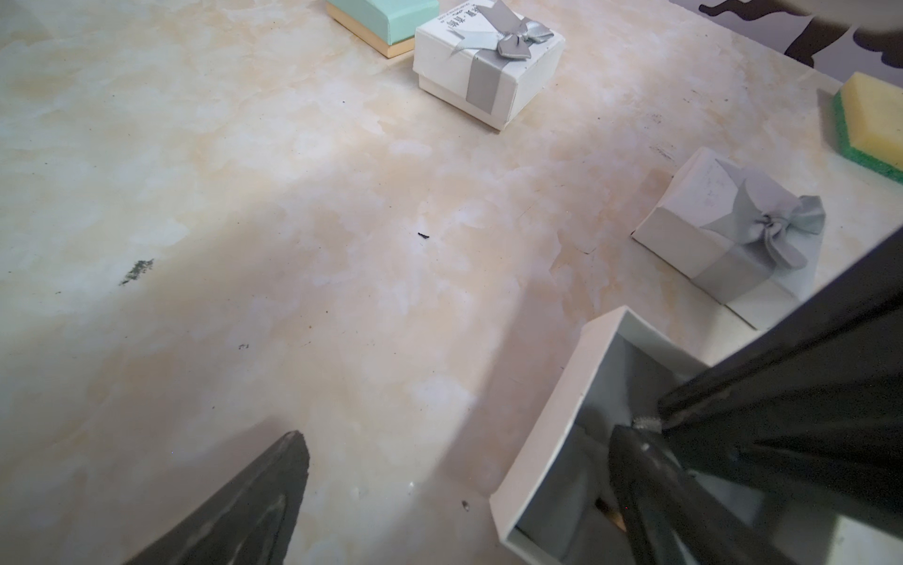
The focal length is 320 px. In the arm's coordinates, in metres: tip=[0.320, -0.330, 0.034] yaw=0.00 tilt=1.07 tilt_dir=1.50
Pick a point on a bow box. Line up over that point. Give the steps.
Bow box: at (732, 230)
Where the gripper would land: (447, 457)
Offset right in the image ≈ 0.138 m
Offset up in the image ≈ 0.091 m
Image right, in the arm's axes = (cos(yaw), sin(yaw)) = (cos(0.00), sin(0.00)) = (1.000, 0.000)
Image up, in the arm's axes = (-sin(yaw), cos(yaw)) = (0.000, 1.000)
Move = offset right * image right + offset up * image up = 0.138 * (1.000, 0.000) + 0.091 * (0.000, 1.000) = (0.138, 0.091) m
Goal = tip + move = (0.320, -0.330) + (0.138, 0.091) = (0.458, -0.239) m
Distance to move = sqrt(0.138^2 + 0.091^2) = 0.165 m
Already lined up (within 0.02 m)? 0.165 >= 0.02, so no
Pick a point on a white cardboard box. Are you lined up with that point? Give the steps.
White cardboard box: at (440, 65)
Where the gripper would land: (447, 457)
Offset right in the image ≈ -0.010 m
Offset up in the image ≈ 0.204 m
Image right, in the arm's axes = (cos(yaw), sin(yaw)) = (cos(0.00), sin(0.00)) = (1.000, 0.000)
Image up, in the arm's axes = (-sin(yaw), cos(yaw)) = (0.000, 1.000)
Move = offset right * image right + offset up * image up = -0.010 * (1.000, 0.000) + 0.204 * (0.000, 1.000) = (-0.010, 0.204) m
Goal = tip + move = (0.320, -0.330) + (-0.010, 0.204) = (0.310, -0.126) m
Distance to move = sqrt((-0.010)^2 + 0.204^2) = 0.204 m
Lined up (within 0.02 m)? 0.204 >= 0.02, so no
